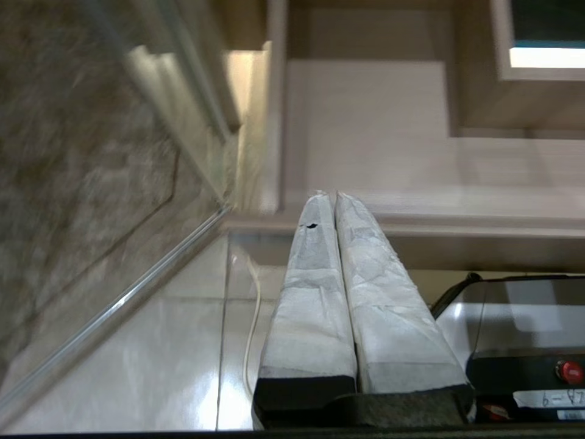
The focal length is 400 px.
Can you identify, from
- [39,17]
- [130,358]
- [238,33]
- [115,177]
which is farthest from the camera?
[39,17]

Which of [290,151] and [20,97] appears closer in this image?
[290,151]

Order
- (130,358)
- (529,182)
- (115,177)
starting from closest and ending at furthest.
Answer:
(529,182)
(130,358)
(115,177)

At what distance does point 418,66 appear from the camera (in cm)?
60.4

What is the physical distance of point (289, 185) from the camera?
0.558 meters

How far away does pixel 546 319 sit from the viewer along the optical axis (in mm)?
516

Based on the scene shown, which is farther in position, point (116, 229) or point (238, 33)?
point (116, 229)

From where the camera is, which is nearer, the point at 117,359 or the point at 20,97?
the point at 117,359

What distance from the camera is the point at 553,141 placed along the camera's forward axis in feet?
1.880

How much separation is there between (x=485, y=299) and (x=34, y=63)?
3.443 feet

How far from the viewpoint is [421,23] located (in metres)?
0.622

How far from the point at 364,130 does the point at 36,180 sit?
27.21 inches

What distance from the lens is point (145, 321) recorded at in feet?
2.547

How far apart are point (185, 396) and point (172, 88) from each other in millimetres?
549

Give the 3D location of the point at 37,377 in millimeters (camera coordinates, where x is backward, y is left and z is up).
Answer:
(-713, 452, -281)

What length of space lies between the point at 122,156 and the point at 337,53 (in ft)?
1.658

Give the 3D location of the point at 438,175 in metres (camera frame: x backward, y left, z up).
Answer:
(-0.562, -0.207, 0.062)

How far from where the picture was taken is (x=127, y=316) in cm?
77.5

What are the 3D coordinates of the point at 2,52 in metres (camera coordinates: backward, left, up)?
(-0.943, 0.670, 0.386)

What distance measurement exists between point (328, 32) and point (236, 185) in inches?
13.58

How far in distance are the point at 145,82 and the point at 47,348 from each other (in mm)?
604

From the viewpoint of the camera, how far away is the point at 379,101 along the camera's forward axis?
23.26 inches

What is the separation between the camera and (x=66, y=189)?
2.738 feet
